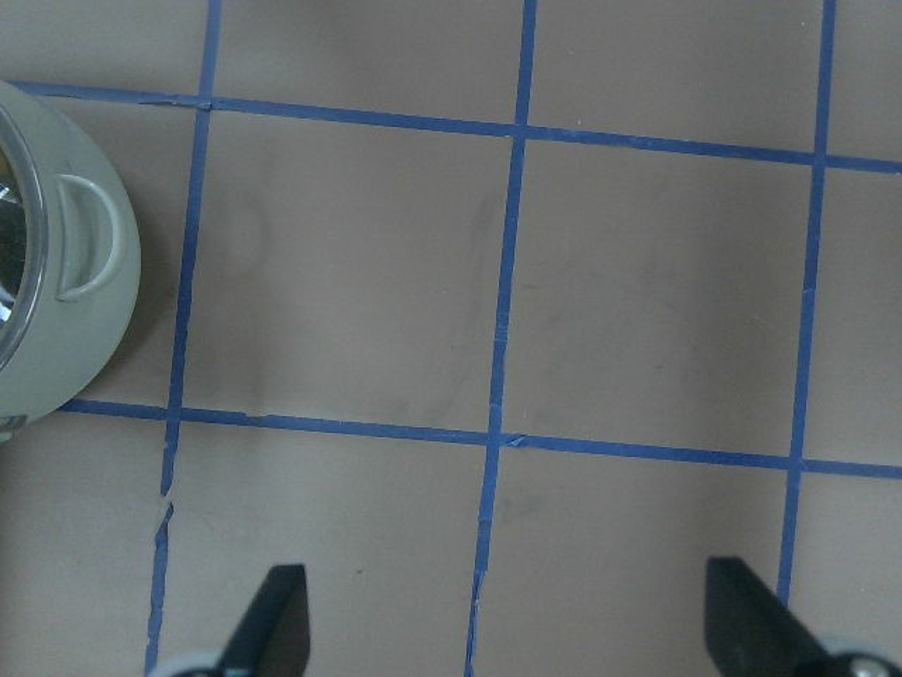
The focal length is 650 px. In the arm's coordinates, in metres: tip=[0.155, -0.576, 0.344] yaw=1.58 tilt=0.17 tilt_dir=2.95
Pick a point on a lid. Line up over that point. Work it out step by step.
Lid: at (26, 191)
Where the gripper would land: (458, 443)
Offset right in the image: about -0.248 m
Offset up in the image: about 0.160 m
Image right, in the arm's axes = (cos(yaw), sin(yaw)) = (cos(1.58), sin(1.58)) = (-0.009, 1.000)
Image up, in the arm's axes = (-sin(yaw), cos(yaw)) = (-1.000, -0.009)
Move = offset right * image right + offset up * image up = -0.248 * (-0.009, 1.000) + 0.160 * (-1.000, -0.009) = (-0.158, -0.249) m
Goal = tip + move = (0.155, -0.576) + (-0.158, -0.249) = (-0.003, -0.825) m
Distance to move = sqrt((-0.158)^2 + (-0.249)^2) = 0.295 m
Lined up already (within 0.02 m)? 0.295 >= 0.02, so no
